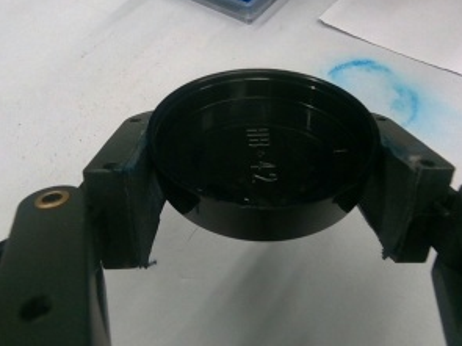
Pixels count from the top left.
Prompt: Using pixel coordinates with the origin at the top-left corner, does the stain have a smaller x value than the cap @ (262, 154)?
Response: No.

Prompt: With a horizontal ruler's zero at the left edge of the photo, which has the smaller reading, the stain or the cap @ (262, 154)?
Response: The cap.

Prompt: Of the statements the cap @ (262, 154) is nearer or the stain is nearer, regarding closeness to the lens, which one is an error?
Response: The stain is nearer.

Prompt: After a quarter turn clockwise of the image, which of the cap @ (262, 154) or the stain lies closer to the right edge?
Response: The stain.

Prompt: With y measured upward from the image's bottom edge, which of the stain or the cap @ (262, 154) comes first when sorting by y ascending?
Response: The cap.

